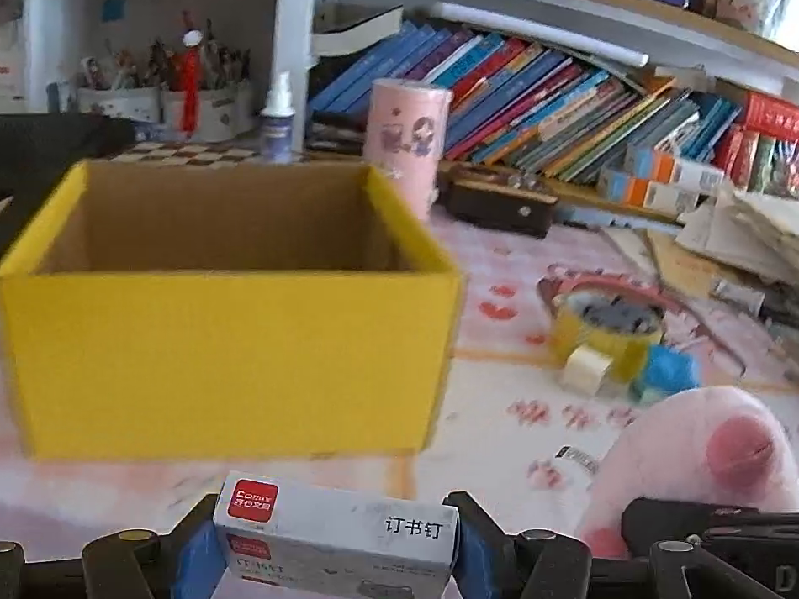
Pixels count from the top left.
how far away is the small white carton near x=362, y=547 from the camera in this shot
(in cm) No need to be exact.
Around 12 cm.

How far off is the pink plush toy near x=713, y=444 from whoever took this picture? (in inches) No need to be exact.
7 in.

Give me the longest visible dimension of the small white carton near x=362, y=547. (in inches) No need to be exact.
2 in or so.

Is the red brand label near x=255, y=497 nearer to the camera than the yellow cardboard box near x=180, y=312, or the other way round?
Pretty sure it's the red brand label.

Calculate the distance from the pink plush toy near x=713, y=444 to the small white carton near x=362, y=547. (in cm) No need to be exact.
It comes to 12 cm.

